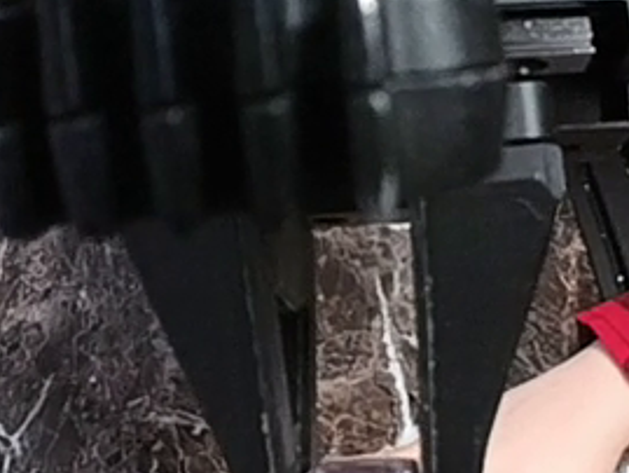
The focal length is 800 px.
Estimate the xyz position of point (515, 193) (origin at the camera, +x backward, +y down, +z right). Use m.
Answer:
(-0.108, -0.006, 0.028)

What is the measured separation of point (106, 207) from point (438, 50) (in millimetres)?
19

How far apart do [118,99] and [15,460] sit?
426mm

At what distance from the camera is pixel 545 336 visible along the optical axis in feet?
1.330

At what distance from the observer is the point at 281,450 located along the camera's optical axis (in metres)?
0.121

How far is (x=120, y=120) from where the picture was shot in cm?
4.0

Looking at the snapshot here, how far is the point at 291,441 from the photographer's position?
0.123 metres

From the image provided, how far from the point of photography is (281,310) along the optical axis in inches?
4.87

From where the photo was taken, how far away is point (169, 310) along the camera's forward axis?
0.391ft

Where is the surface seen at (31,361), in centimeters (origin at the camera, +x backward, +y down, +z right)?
(-45.3, 7.5, -16.7)

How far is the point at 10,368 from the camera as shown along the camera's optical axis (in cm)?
45.2

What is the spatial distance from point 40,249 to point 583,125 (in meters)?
0.436

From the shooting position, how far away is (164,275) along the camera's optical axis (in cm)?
11.8

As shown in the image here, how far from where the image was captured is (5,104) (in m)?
0.041

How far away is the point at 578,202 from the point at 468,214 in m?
0.366

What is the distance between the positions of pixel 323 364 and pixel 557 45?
1.060 ft

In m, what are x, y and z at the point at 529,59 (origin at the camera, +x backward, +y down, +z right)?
(-0.113, -0.026, 0.032)
